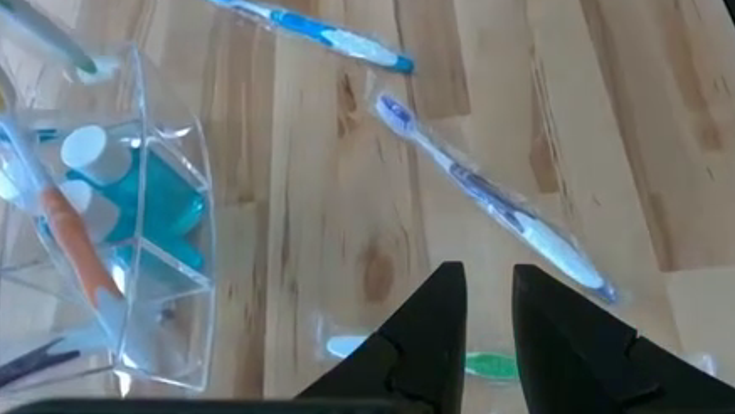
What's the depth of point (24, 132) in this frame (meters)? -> In this image, the depth of point (24, 132) is roughly 0.229m.
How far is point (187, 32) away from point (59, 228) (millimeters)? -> Point (59, 228) lies at a distance from point (187, 32) of about 230mm.
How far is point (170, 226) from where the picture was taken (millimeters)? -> Point (170, 226) is at a depth of 306mm.
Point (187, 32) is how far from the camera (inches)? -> Along the camera's viewing axis, point (187, 32) is 16.8in out.
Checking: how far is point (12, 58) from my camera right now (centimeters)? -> The camera is separated from point (12, 58) by 45.3cm.
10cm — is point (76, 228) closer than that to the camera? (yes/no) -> no
